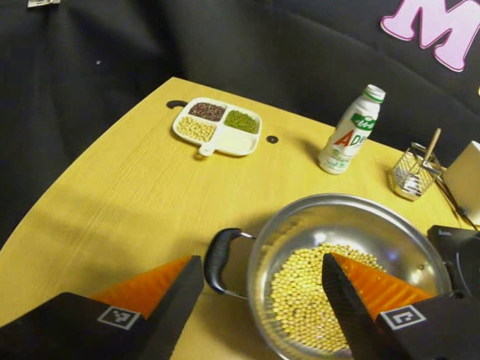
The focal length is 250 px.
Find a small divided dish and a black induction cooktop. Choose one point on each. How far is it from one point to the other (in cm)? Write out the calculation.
Small divided dish: at (230, 139), depth ≈ 44.3 cm
Black induction cooktop: at (456, 247), depth ≈ 30.2 cm
Offset in the image plane ≈ 45.1 cm
Depth offset = 44.3 − 30.2 = 14.1 cm
Straight-line distance = √(offset in the image plane² + depth offset²) = √(45.1² + 14.1²) = 47.3 cm
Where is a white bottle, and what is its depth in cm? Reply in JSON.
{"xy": [351, 133], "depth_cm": 42.7}
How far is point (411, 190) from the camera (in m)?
0.466
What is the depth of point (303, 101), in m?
0.706
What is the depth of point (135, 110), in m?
0.451
